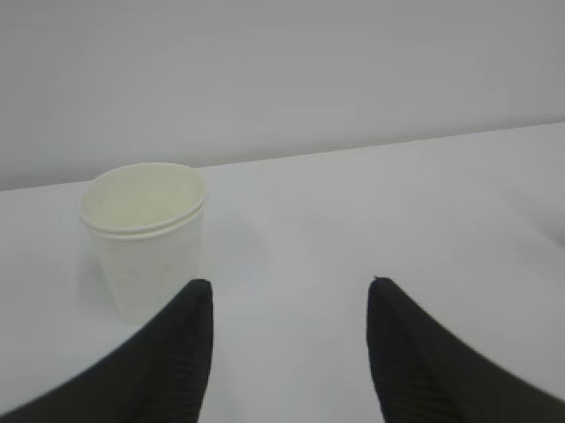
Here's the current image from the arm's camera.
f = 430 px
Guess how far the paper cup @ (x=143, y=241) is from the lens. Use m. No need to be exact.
0.23 m
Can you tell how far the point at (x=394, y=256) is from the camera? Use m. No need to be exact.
0.36 m
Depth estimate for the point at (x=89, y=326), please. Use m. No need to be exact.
0.28 m
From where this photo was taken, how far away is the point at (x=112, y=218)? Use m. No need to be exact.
0.26 m
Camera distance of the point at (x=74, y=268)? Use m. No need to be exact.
0.33 m
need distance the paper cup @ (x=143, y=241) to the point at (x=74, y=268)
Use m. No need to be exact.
0.13 m
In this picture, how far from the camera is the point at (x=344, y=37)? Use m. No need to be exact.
0.47 m
